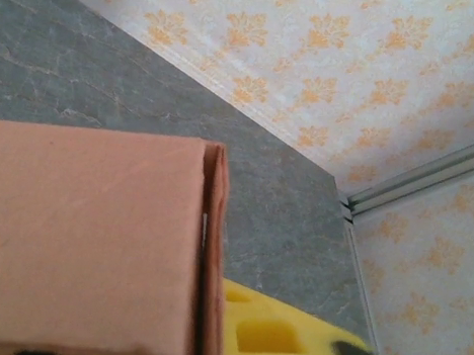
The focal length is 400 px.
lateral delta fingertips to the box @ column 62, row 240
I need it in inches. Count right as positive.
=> -0.8
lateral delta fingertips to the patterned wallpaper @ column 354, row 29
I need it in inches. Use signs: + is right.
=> 7.4
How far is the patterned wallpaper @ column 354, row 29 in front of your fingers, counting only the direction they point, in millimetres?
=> 405
